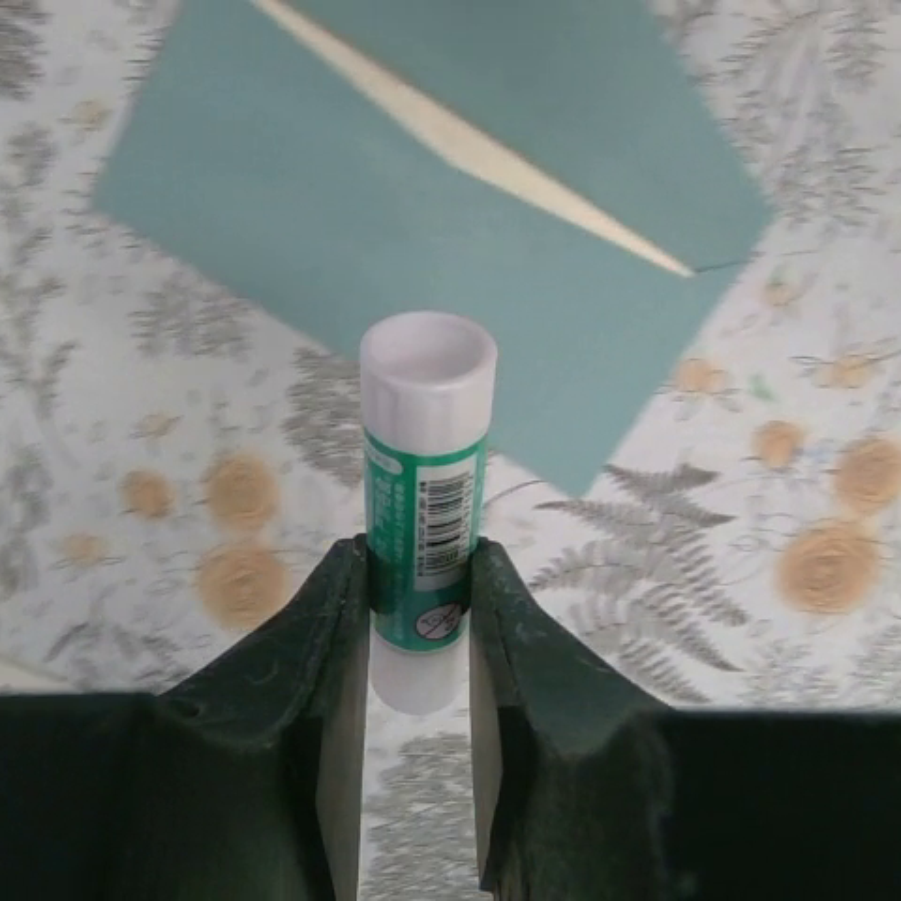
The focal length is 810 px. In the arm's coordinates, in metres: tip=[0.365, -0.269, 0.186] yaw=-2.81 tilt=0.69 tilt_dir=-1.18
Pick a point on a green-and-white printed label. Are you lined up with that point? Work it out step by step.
Green-and-white printed label: at (425, 488)
Going straight down, the gripper lands at: (419, 560)
Error right in the picture ≈ 0.002 m
Error up in the picture ≈ 0.019 m
Picture right, in the arm's axes = (cos(yaw), sin(yaw)) = (cos(-2.81), sin(-2.81)) = (-0.946, -0.326)
Picture up, in the arm's axes = (-sin(yaw), cos(yaw)) = (0.326, -0.946)
Move = error right · picture right + error up · picture up = 0.002 · (-0.946, -0.326) + 0.019 · (0.326, -0.946) = (0.004, -0.019) m
Goal = tip + move = (0.365, -0.269) + (0.004, -0.019) = (0.369, -0.288) m
Distance to move = √(0.004² + (-0.019)²) = 0.019 m
Lined up (within 0.02 m)? 0.019 < 0.02, so yes
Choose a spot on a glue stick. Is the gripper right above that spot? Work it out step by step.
Glue stick: at (430, 355)
Going straight down, the gripper lands at: (419, 560)
Error right in the picture ≈ 0.004 m
Error up in the picture ≈ 0.039 m
Picture right, in the arm's axes = (cos(yaw), sin(yaw)) = (cos(-2.81), sin(-2.81)) = (-0.946, -0.326)
Picture up, in the arm's axes = (-sin(yaw), cos(yaw)) = (0.326, -0.946)
Move = error right · picture right + error up · picture up = 0.004 · (-0.946, -0.326) + 0.039 · (0.326, -0.946) = (0.009, -0.038) m
Goal = tip + move = (0.365, -0.269) + (0.009, -0.038) = (0.374, -0.307) m
Distance to move = √(0.009² + (-0.038)²) = 0.039 m
Lined up (within 0.02 m)? 0.039 ≥ 0.02, so no
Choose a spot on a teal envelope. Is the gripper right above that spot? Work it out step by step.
Teal envelope: at (265, 173)
Going straight down, the gripper lands at: (419, 560)
Error right in the picture ≈ -0.068 m
Error up in the picture ≈ 0.095 m
Picture right, in the arm's axes = (cos(yaw), sin(yaw)) = (cos(-2.81), sin(-2.81)) = (-0.946, -0.326)
Picture up, in the arm's axes = (-sin(yaw), cos(yaw)) = (0.326, -0.946)
Move = error right · picture right + error up · picture up = -0.068 · (-0.946, -0.326) + 0.095 · (0.326, -0.946) = (0.095, -0.068) m
Goal = tip + move = (0.365, -0.269) + (0.095, -0.068) = (0.460, -0.337) m
Distance to move = √(0.095² + (-0.068)²) = 0.117 m
Lined up (within 0.02 m)? 0.117 ≥ 0.02, so no
